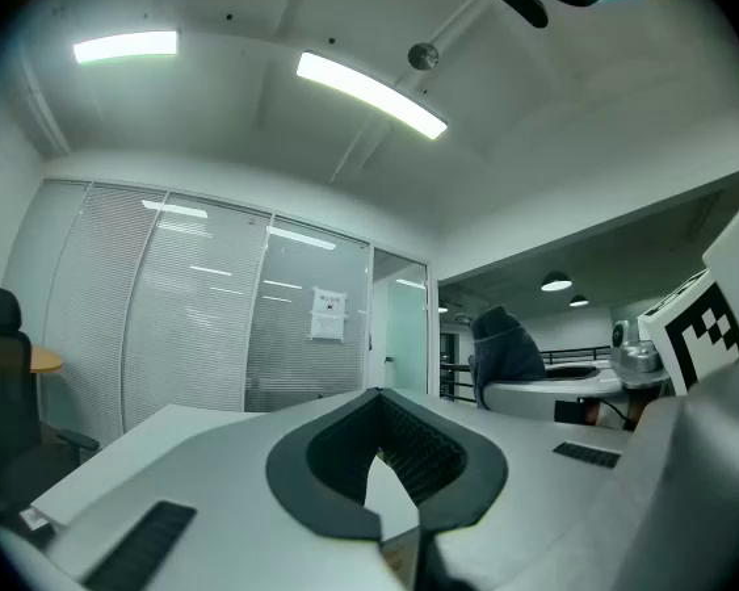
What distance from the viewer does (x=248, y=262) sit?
1656 millimetres

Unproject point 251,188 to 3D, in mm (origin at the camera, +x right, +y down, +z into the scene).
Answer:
(-1246, -1123, 1777)

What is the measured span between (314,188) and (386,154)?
121.2cm

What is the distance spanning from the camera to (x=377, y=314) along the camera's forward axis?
2.957 m

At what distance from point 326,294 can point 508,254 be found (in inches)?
79.76

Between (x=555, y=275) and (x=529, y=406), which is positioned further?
(x=555, y=275)

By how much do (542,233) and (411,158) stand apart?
2048mm

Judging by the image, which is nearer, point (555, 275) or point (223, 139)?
point (223, 139)

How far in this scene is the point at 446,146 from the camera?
2.286 meters

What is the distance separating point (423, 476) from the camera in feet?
0.216

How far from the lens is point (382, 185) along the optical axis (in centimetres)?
274.0

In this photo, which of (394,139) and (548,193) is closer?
(548,193)

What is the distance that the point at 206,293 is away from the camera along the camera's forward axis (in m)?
1.421

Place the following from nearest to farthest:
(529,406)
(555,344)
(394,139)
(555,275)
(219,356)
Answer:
(529,406)
(219,356)
(394,139)
(555,275)
(555,344)

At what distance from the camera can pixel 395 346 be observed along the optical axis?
121.74 inches

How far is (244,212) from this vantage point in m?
1.709

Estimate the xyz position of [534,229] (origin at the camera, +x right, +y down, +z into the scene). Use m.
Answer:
(1.696, -0.690, 1.622)

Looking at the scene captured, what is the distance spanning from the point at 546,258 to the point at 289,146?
166.94 inches

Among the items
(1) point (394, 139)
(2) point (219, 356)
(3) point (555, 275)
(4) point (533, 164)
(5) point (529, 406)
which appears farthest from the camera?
(3) point (555, 275)

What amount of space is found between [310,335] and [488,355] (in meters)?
1.838

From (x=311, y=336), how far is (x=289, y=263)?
29.25 inches

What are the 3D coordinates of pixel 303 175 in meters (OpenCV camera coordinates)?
(-0.795, -1.442, 2.122)

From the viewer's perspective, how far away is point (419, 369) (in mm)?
2640
